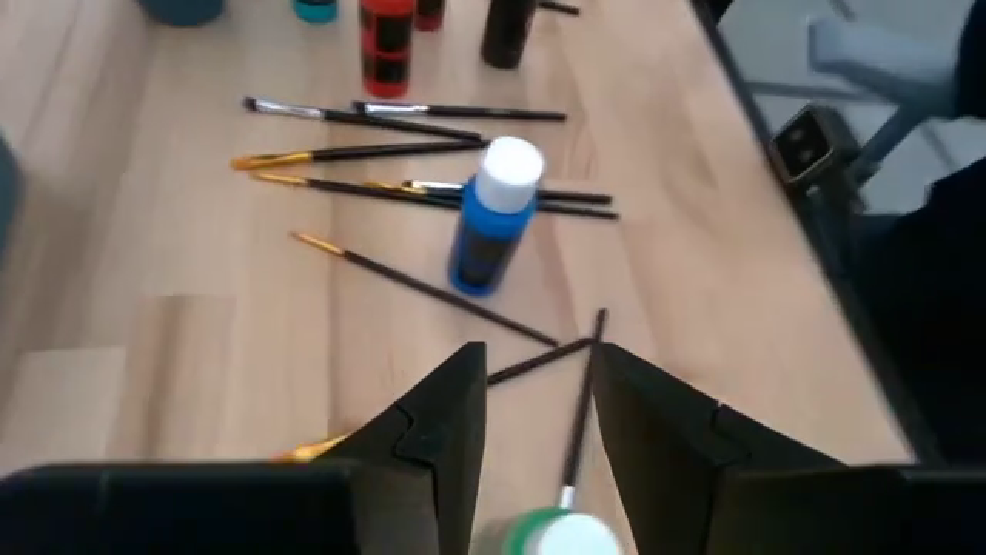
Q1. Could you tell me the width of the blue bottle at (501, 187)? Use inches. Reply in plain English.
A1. The blue bottle at (501, 187) is roughly 1.2 in across.

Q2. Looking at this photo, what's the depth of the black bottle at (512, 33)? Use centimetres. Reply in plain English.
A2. The depth of the black bottle at (512, 33) is 35.2 cm.

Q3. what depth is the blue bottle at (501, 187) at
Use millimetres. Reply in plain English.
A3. Measured from the camera, the blue bottle at (501, 187) is 203 mm away.

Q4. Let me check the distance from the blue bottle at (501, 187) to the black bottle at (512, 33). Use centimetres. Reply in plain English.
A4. The distance from the blue bottle at (501, 187) to the black bottle at (512, 33) is 20.3 cm.

